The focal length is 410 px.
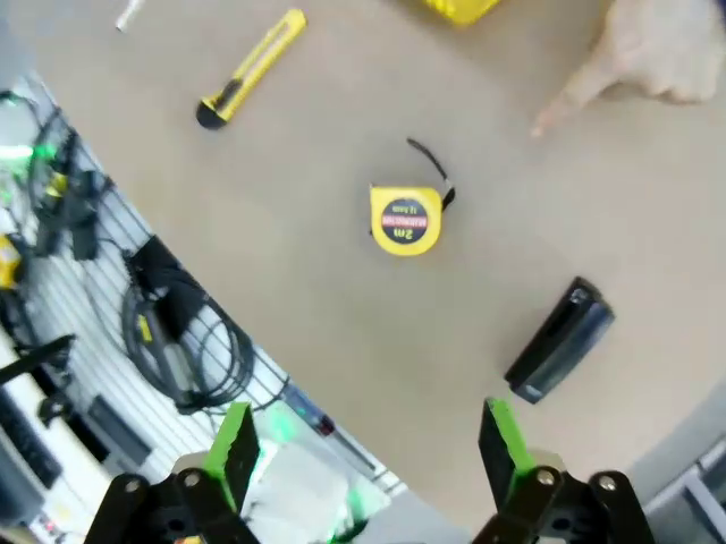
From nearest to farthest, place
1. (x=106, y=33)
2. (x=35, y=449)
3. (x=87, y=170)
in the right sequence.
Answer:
(x=106, y=33)
(x=87, y=170)
(x=35, y=449)

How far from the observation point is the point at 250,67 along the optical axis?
34.3 centimetres

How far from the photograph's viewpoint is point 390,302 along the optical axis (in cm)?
37.4

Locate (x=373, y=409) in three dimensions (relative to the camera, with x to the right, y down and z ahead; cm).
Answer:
(1.0, 12.8, 39.9)

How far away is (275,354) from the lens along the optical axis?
40.3cm

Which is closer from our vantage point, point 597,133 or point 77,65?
point 597,133

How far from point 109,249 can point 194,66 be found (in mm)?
363

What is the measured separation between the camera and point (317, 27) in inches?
13.19

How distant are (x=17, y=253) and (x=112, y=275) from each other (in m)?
0.25

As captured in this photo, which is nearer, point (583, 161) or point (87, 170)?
point (583, 161)

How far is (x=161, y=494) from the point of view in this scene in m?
0.09

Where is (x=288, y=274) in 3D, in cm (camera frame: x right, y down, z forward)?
(-7.0, -0.6, 38.4)

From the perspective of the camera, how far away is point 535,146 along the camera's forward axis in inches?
12.87

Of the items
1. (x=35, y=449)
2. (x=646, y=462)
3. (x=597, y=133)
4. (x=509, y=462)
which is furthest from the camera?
(x=646, y=462)

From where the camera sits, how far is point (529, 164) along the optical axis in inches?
13.04

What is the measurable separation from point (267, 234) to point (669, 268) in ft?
1.30

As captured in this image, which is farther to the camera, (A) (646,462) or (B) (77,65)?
(A) (646,462)

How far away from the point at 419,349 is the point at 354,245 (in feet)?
0.37

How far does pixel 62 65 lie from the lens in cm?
38.1

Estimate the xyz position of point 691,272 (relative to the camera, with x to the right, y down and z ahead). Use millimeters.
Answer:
(330, -9, 321)

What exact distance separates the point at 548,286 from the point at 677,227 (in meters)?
0.15

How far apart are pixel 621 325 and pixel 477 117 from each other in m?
0.24

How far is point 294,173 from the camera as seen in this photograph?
1.197 ft
